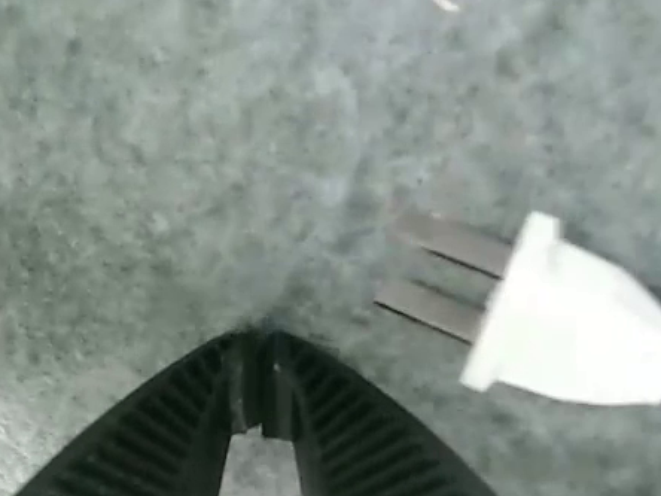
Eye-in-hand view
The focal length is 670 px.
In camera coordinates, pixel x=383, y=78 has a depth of 10.4 cm.
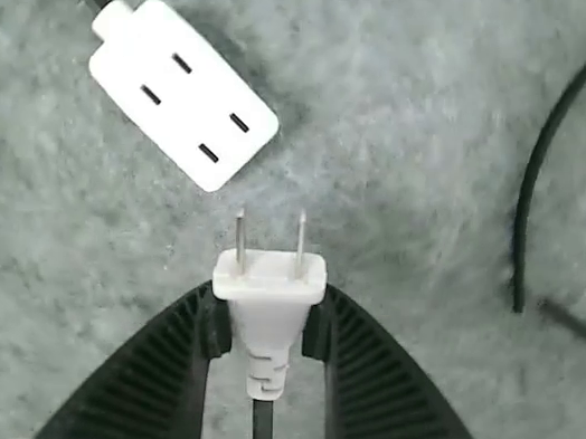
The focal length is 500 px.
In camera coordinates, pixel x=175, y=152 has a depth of 14.7 cm.
